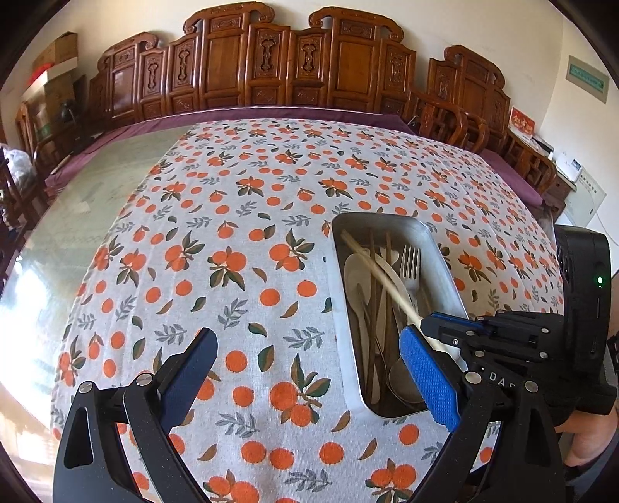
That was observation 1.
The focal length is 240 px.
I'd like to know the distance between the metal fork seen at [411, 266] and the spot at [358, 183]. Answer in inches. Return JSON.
{"answer_in": 7.7}

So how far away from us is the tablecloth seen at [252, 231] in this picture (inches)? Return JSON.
{"answer_in": 12.0}

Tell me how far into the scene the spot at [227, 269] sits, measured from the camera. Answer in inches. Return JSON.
{"answer_in": 10.5}

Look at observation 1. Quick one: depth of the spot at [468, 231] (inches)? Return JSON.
{"answer_in": 13.9}

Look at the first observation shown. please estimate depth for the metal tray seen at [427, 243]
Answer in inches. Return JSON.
{"answer_in": 10.3}

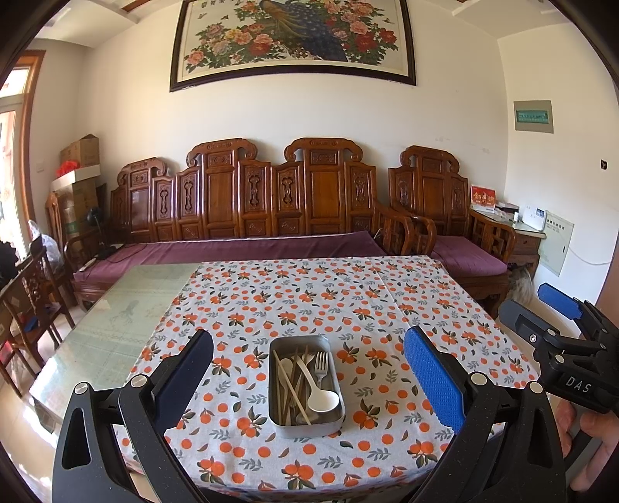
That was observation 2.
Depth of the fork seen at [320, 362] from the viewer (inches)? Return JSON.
{"answer_in": 18.6}

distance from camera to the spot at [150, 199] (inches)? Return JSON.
{"answer_in": 58.2}

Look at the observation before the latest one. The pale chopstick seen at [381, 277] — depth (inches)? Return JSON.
{"answer_in": 9.7}

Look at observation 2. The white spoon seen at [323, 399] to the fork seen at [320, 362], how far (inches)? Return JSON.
{"answer_in": 4.0}

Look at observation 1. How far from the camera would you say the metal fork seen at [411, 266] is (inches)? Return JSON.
{"answer_in": 10.8}

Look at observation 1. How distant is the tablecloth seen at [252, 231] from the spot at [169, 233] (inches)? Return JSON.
{"answer_in": 4.8}

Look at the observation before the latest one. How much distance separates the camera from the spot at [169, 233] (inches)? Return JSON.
{"answer_in": 11.5}

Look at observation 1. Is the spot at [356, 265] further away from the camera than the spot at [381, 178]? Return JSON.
{"answer": false}

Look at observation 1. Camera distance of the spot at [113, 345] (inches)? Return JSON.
{"answer_in": 7.3}

